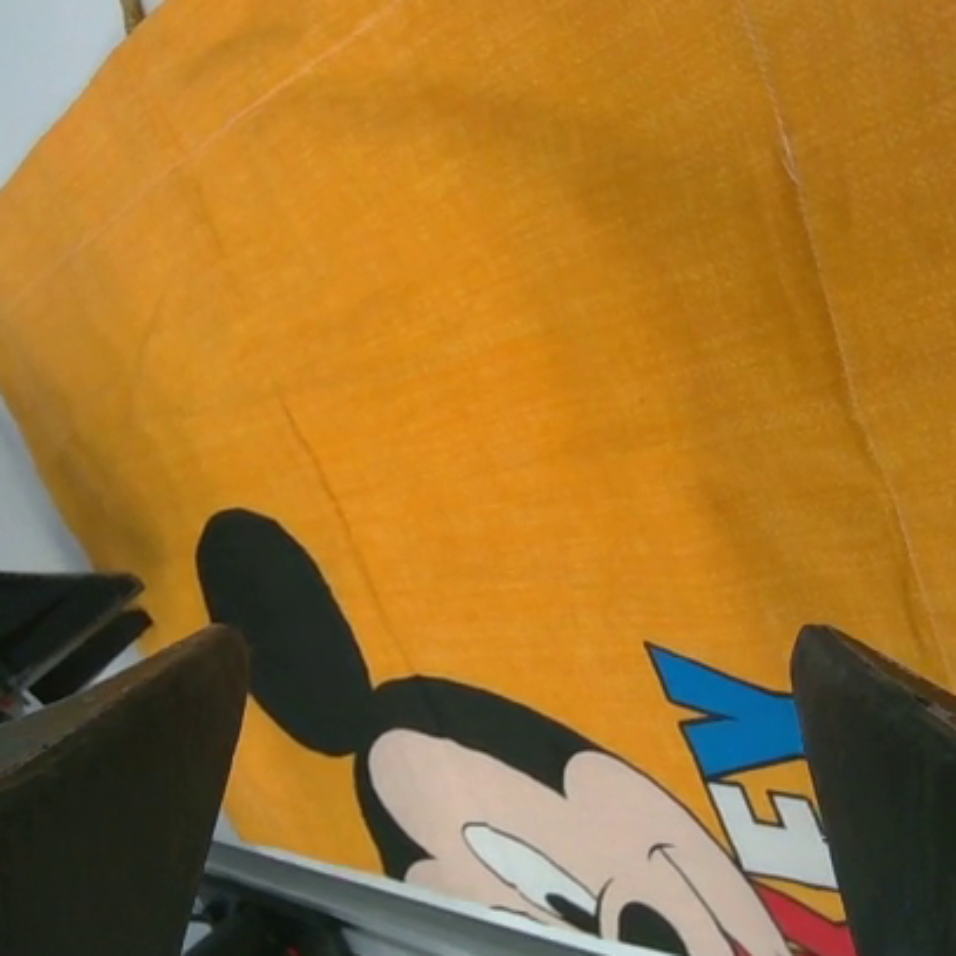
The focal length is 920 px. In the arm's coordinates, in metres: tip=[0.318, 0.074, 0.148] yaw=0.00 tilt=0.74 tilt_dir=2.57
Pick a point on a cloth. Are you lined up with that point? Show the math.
Cloth: pixel (569, 297)
Where the gripper would land if lowered straight down: (824, 407)
Gap right in the picture: about -0.081 m
Gap up in the picture: about 0.016 m
Picture right, in the arm's axes = (cos(yaw), sin(yaw)) = (cos(0.00), sin(0.00)) = (1.000, 0.000)
Picture up, in the arm's axes = (-sin(yaw), cos(yaw)) = (0.000, 1.000)
Move = gap right * picture right + gap up * picture up = -0.081 * (1.000, 0.000) + 0.016 * (0.000, 1.000) = (-0.081, 0.016) m
New position = tip + move = (0.318, 0.074) + (-0.081, 0.016) = (0.237, 0.090) m
Length of the move = sqrt((-0.081)^2 + 0.016^2) = 0.083 m
Lined up (within 0.02 m)? 0.083 >= 0.02, so no
